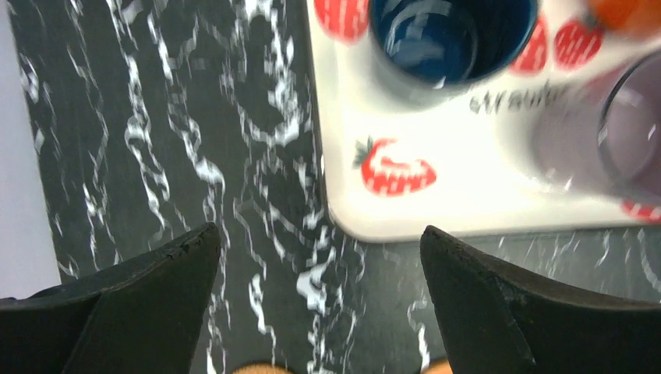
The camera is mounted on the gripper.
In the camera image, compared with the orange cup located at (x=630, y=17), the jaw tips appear lower.
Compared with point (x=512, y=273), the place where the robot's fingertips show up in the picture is higher.
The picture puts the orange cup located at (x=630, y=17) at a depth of 0.223 metres.
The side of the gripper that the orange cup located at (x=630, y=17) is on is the right.
